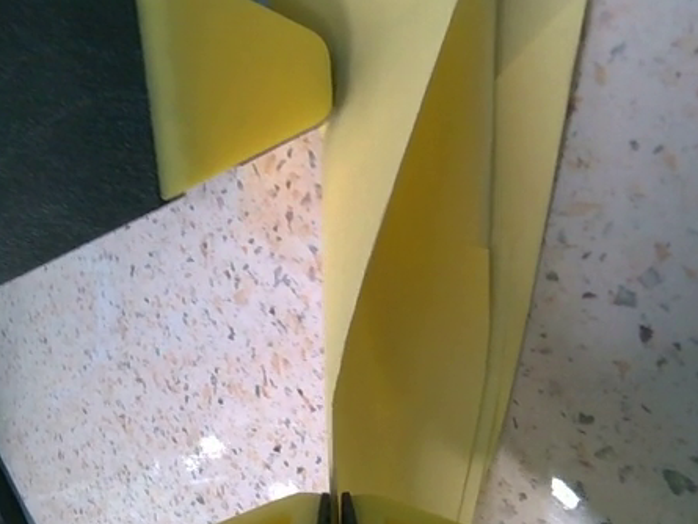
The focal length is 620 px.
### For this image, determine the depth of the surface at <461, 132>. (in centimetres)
around 10.2 centimetres

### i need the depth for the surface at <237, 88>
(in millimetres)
around 97 millimetres

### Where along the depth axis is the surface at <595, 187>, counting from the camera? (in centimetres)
around 9.1 centimetres

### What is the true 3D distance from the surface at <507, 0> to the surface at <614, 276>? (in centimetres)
around 4.5 centimetres

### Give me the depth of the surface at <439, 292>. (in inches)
around 4.3 inches

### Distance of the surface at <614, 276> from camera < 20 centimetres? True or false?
true

